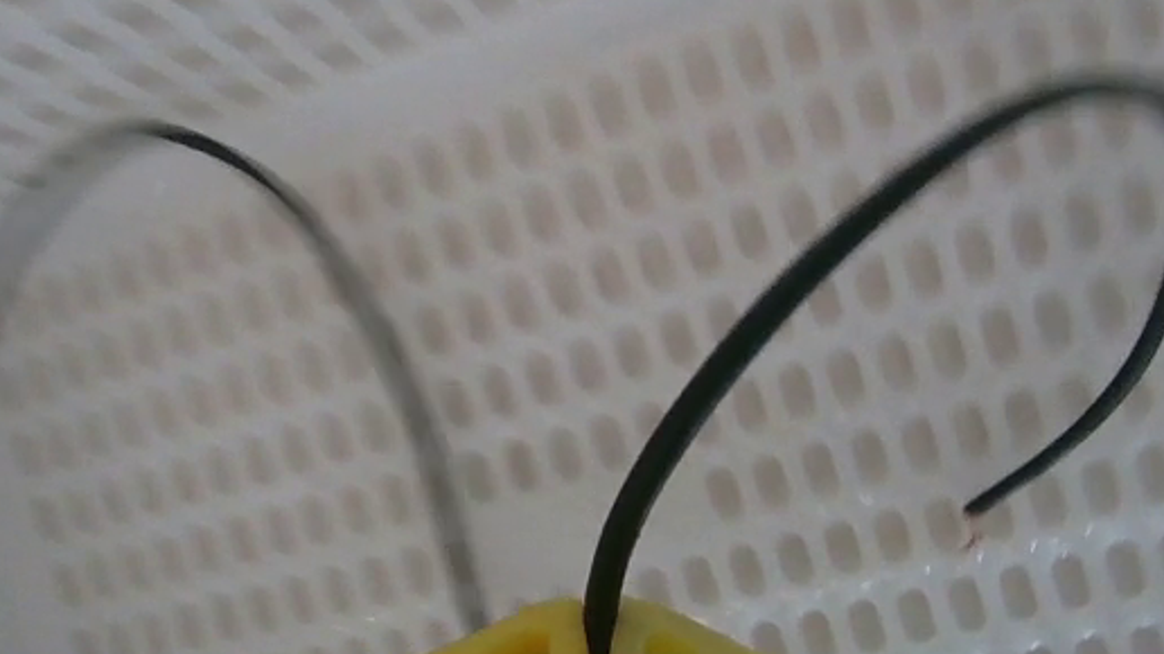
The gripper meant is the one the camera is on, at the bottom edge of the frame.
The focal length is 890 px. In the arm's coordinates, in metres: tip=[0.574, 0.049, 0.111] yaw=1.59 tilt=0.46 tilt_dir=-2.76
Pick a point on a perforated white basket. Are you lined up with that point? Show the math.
Perforated white basket: at (578, 48)
Where the gripper would land: (670, 488)
Offset right in the image ~ -0.017 m
Offset up in the image ~ 0.085 m
Image right, in the arm's axes = (cos(yaw), sin(yaw)) = (cos(1.59), sin(1.59)) = (-0.019, 1.000)
Image up, in the arm's axes = (-sin(yaw), cos(yaw)) = (-1.000, -0.019)
Move = offset right * image right + offset up * image up = -0.017 * (-0.019, 1.000) + 0.085 * (-1.000, -0.019) = (-0.085, -0.019) m
New position = tip + move = (0.574, 0.049) + (-0.085, -0.019) = (0.489, 0.030) m
Length of the move = sqrt((-0.085)**2 + (-0.019)**2) = 0.087 m
Lined up (within 0.02 m)? 0.087 >= 0.02, so no
